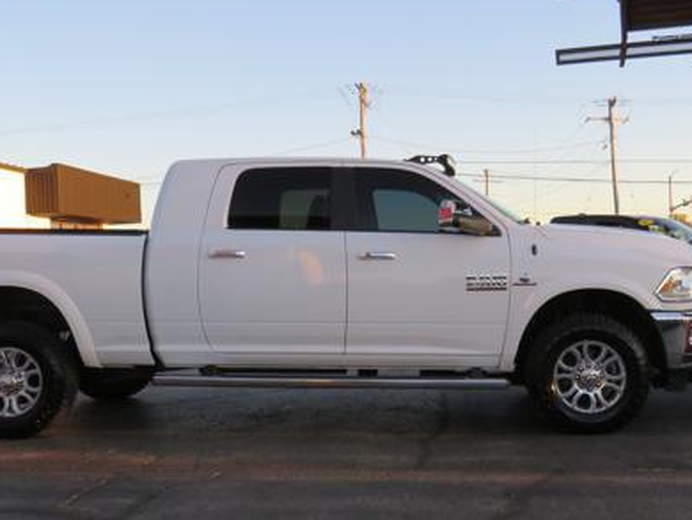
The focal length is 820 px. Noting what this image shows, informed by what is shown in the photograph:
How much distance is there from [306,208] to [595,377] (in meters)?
2.57

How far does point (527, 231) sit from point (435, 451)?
1786 millimetres

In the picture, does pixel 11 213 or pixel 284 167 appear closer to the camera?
pixel 284 167

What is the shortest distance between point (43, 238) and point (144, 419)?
1828 mm

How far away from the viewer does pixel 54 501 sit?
16.6 ft

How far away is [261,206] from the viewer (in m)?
6.53

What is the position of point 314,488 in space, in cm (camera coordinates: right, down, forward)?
(-19, 142, 511)

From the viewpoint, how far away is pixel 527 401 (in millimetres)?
7712

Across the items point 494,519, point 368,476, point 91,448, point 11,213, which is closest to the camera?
point 494,519

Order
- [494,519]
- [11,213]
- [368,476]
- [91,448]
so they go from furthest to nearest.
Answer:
[11,213], [91,448], [368,476], [494,519]

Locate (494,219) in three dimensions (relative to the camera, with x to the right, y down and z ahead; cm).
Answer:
(114, -31, 626)

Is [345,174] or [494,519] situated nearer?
[494,519]

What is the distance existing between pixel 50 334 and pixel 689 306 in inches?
195

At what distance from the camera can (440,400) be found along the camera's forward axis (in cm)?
788

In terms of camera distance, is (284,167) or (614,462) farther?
(284,167)

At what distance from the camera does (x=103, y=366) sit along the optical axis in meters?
6.63

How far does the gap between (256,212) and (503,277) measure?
1.98 metres

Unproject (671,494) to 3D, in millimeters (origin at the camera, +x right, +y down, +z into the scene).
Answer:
(1938, 1396, 4773)

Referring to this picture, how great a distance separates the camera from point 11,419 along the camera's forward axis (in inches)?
256

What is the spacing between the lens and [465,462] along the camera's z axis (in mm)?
5616

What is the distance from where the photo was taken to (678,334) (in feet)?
19.8

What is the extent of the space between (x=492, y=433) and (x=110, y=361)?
9.96ft

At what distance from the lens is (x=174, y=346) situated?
21.3 ft
